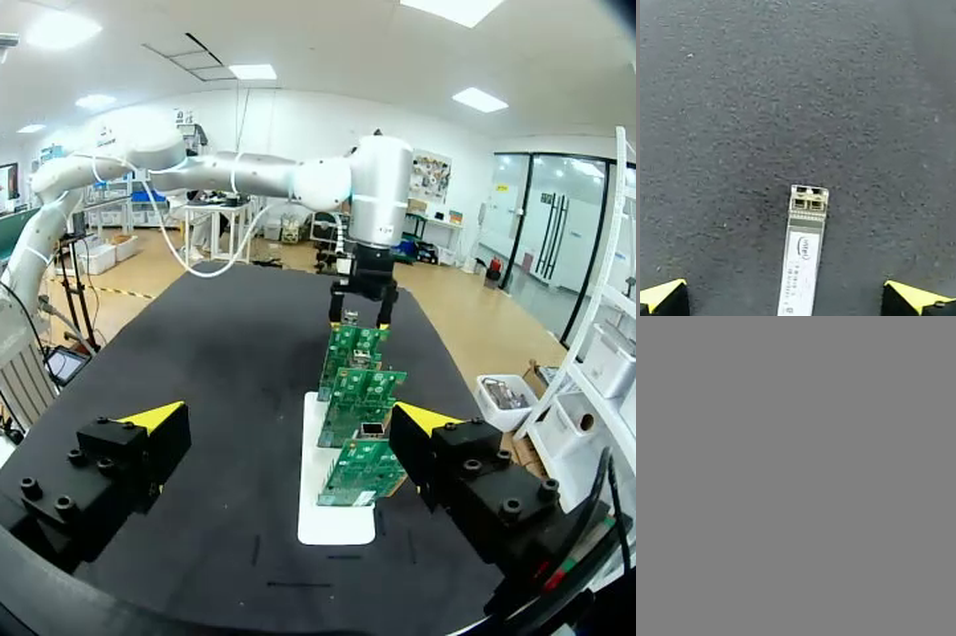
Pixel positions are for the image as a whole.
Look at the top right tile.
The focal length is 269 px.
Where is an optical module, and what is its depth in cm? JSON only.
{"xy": [799, 255], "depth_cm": 10.0}
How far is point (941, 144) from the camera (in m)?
0.107
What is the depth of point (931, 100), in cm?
10.8
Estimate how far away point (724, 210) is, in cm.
10.9
